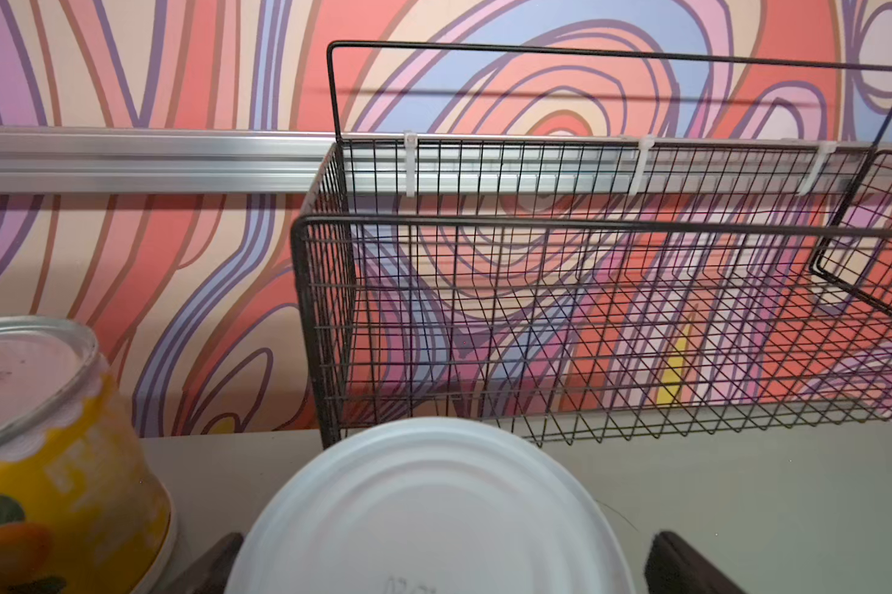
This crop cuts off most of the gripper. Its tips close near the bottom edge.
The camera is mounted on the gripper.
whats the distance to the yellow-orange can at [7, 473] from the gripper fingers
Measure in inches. 3.9 inches
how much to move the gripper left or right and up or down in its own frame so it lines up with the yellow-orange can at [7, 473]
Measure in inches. left: 3.8 inches; up: 0.8 inches
